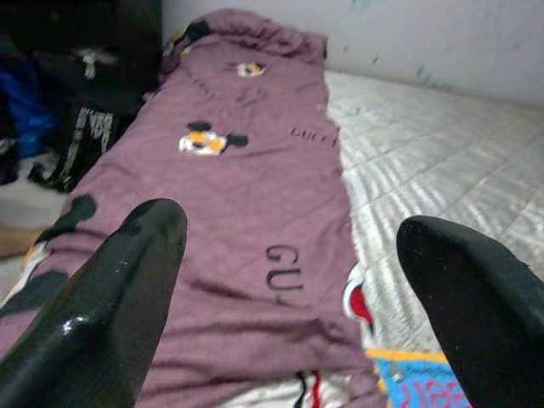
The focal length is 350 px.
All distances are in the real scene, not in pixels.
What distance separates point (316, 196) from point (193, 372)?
347 mm

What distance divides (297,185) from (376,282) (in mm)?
207

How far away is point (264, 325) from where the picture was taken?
30.0cm

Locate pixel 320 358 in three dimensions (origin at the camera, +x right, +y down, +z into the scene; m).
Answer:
(0.042, 0.138, 0.307)

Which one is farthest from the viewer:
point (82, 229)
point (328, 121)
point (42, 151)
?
point (42, 151)

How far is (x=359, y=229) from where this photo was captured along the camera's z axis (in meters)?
0.542

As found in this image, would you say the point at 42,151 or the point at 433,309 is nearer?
the point at 433,309

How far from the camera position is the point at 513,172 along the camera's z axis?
2.699 feet

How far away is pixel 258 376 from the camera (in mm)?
286

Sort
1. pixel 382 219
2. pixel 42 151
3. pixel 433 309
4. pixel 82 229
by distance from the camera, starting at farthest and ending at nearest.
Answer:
pixel 42 151, pixel 382 219, pixel 82 229, pixel 433 309

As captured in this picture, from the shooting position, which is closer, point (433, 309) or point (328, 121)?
point (433, 309)

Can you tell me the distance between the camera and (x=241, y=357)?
0.931 ft

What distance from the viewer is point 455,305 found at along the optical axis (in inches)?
2.96

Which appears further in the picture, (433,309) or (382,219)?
(382,219)

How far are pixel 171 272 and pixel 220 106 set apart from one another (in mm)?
746

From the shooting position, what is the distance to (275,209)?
0.517 metres

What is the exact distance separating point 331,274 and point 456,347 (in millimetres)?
349

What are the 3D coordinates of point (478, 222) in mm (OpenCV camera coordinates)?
(366, 34, 613)

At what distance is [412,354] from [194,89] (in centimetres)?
72.7

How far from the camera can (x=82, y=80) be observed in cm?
98.0

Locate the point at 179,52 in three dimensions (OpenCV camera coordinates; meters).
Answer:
(-0.317, -0.512, 1.163)

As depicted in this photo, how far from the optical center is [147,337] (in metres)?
0.074

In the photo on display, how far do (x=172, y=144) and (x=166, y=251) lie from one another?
0.588 m
